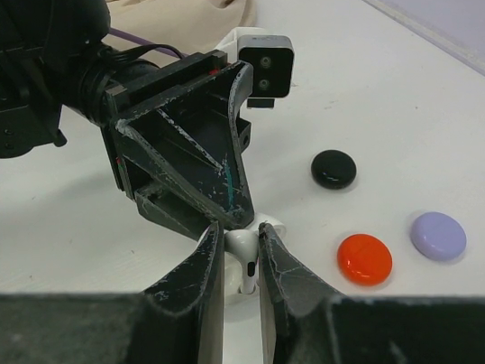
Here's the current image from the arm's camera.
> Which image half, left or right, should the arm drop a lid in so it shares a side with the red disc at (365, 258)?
right
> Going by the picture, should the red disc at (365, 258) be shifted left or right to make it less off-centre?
left
